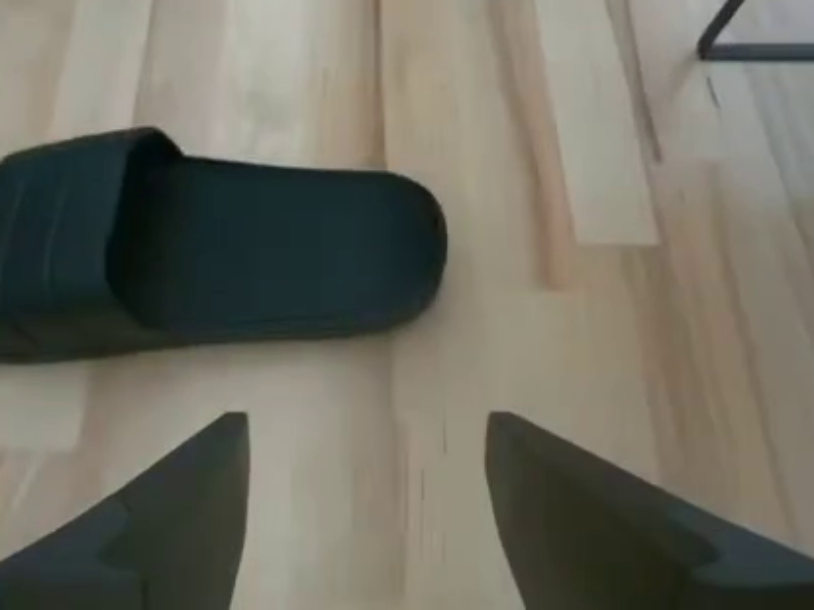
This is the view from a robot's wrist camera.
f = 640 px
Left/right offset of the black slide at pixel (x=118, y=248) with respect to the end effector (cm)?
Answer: 9.0 cm left, roughly.
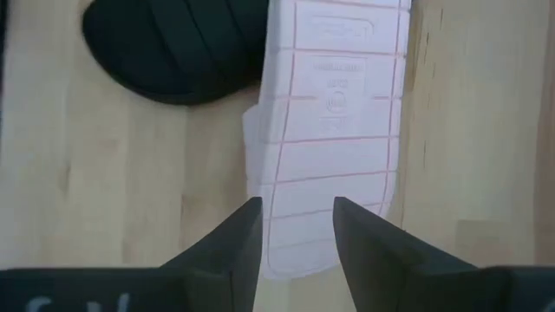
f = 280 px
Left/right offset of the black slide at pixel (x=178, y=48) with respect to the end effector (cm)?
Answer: 7.2 cm left, roughly.
